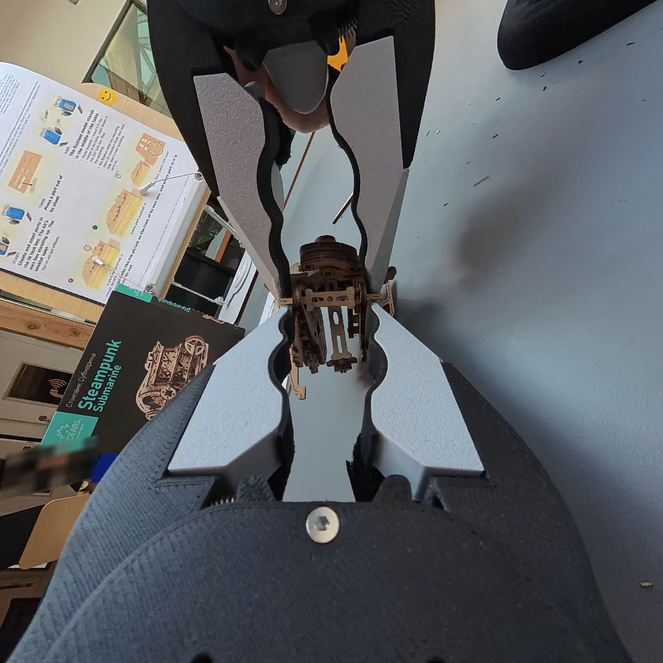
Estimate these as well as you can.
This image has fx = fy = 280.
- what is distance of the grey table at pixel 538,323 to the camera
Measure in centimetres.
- Approximately 11.1cm.
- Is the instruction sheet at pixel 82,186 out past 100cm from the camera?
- Nope.
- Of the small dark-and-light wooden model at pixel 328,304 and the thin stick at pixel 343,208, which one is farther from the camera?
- The thin stick.
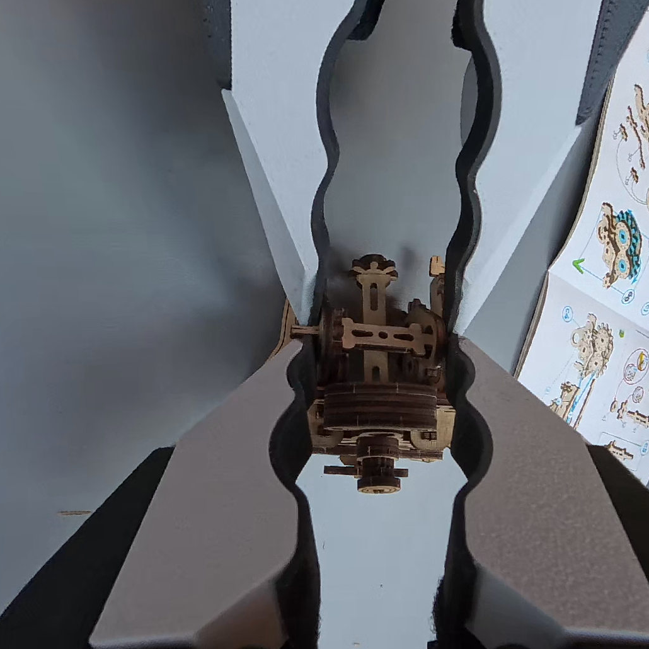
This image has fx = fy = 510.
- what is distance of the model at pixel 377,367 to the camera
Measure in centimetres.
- Approximately 14.8cm.
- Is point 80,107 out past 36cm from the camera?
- Nope.
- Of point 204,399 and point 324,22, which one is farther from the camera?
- Point 204,399.
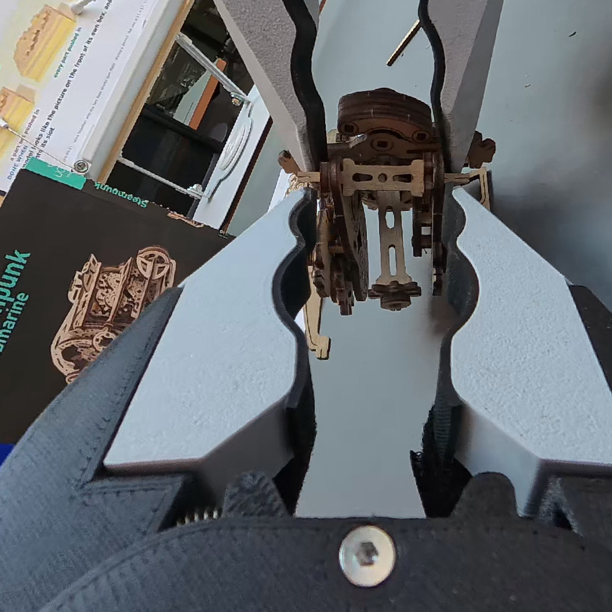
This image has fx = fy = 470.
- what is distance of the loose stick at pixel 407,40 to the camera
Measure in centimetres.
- Approximately 27.2cm.
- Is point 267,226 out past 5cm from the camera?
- Yep.
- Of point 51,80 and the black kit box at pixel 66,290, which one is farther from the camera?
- Point 51,80.
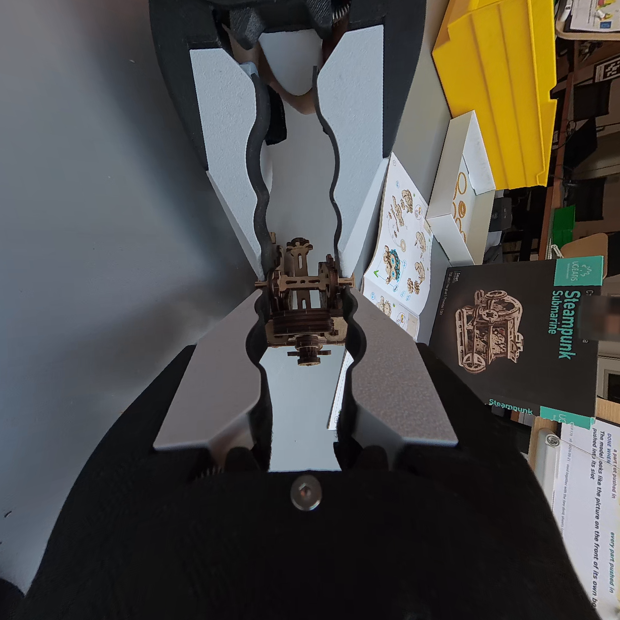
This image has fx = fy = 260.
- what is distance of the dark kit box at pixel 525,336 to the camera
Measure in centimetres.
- Approximately 31.8cm.
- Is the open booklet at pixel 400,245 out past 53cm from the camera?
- Nope.
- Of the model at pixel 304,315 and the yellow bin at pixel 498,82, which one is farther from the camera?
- The yellow bin.
